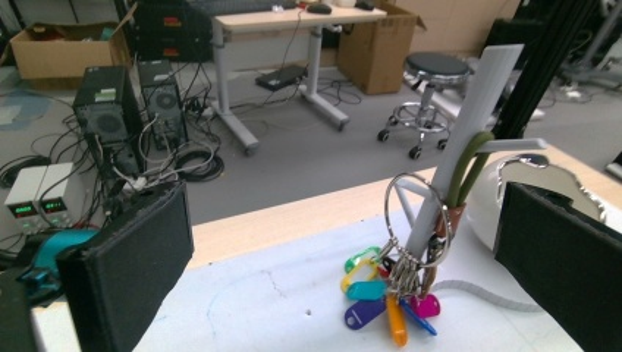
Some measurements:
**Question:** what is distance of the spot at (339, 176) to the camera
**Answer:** 154.2 cm

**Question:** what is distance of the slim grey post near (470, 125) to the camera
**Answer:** 22.3 cm

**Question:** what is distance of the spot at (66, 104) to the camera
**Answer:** 187.2 cm

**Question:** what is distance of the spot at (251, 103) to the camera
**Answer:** 203.9 cm

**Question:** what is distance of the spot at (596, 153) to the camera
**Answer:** 188.9 cm

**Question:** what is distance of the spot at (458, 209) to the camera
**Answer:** 25.5 cm

